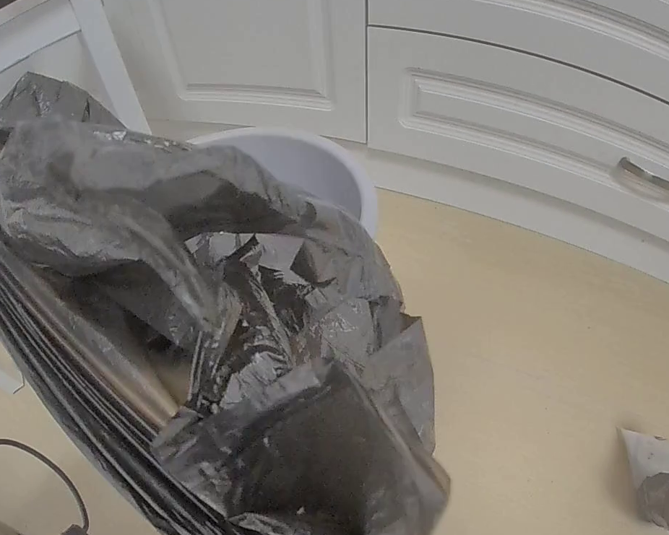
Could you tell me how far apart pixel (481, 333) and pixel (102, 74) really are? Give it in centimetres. 50.6cm
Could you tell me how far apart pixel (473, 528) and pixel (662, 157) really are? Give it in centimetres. 49.6cm
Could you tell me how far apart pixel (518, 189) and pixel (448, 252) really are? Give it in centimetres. 14.1cm
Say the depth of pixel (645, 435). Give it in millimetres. 335mm
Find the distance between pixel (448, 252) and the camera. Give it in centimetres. 54.1cm
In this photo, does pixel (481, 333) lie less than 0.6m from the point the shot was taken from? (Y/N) Y
